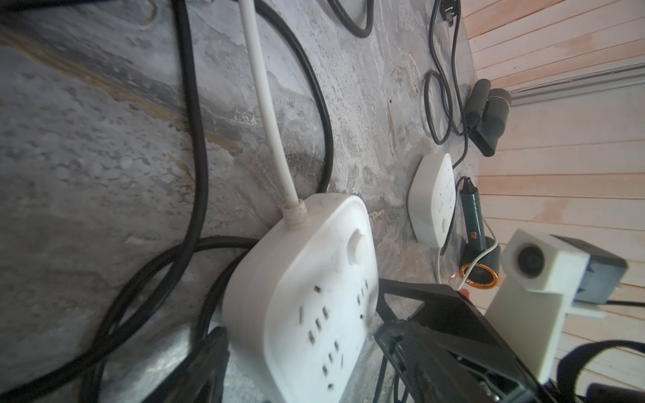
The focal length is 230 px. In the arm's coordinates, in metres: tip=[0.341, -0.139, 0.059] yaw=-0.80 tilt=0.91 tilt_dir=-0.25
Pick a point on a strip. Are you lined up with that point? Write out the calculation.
Strip: pixel (303, 306)
Spot straight below the gripper: (311, 330)
Error right in the image ≈ -0.006 m
Error up in the image ≈ 0.011 m
Image right, in the arm's axes = (cos(yaw), sin(yaw)) = (cos(-0.80), sin(-0.80)) = (0.697, -0.717)
Image up, in the arm's axes = (-sin(yaw), cos(yaw)) = (0.717, 0.697)
Move = error right * image right + error up * image up = -0.006 * (0.697, -0.717) + 0.011 * (0.717, 0.697) = (0.004, 0.012) m
Target = tip + move = (0.341, -0.139) + (0.004, 0.012) = (0.345, -0.127) m
Distance to move = sqrt(0.004^2 + 0.012^2) = 0.013 m
Lined up (within 0.02 m)? 0.013 < 0.02, so yes
